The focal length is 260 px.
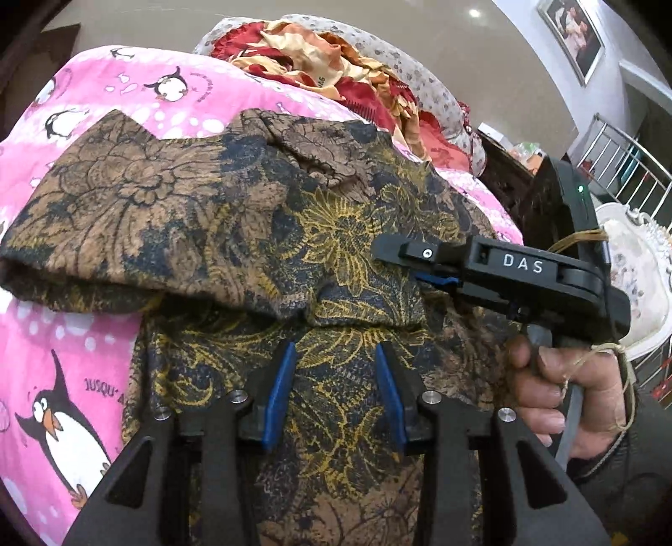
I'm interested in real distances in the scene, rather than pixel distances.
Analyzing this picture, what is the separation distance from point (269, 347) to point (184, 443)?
6.3cm

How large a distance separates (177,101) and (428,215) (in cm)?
28.3

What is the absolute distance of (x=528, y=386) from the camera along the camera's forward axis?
125mm

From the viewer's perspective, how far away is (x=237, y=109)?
190 mm

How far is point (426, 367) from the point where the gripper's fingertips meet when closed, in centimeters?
5.9

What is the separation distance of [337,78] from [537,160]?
4.843ft

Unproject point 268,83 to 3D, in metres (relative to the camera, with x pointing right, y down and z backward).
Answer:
(-0.076, -0.226, -0.222)

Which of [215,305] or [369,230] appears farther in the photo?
[369,230]

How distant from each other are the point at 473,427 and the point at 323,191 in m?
0.187

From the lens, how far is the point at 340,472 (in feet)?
0.295

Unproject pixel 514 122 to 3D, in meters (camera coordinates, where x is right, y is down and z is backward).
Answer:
(1.221, -1.101, -1.190)

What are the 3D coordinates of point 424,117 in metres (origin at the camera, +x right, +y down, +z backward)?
(0.354, -0.662, -0.836)

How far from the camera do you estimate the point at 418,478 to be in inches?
3.88

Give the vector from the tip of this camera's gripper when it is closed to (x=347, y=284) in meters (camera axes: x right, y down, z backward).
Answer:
(0.008, -0.034, -0.028)

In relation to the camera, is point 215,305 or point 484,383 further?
point 484,383

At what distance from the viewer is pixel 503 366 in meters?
0.193

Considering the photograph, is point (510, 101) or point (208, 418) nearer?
point (208, 418)

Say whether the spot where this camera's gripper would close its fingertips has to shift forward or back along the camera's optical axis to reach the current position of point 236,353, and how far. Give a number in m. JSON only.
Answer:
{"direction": "back", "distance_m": 0.023}

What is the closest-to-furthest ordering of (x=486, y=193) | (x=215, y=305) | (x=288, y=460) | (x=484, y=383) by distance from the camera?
(x=288, y=460)
(x=215, y=305)
(x=484, y=383)
(x=486, y=193)

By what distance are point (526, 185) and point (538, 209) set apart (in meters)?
1.286

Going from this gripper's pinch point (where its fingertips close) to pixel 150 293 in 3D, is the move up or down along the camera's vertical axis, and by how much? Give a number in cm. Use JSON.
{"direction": "up", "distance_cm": 3.1}

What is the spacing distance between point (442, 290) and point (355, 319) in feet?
0.317

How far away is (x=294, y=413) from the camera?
9.9 centimetres

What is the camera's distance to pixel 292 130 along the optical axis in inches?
8.23

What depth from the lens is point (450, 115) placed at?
877 millimetres

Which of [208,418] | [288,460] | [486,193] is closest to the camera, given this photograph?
[208,418]

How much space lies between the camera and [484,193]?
545mm
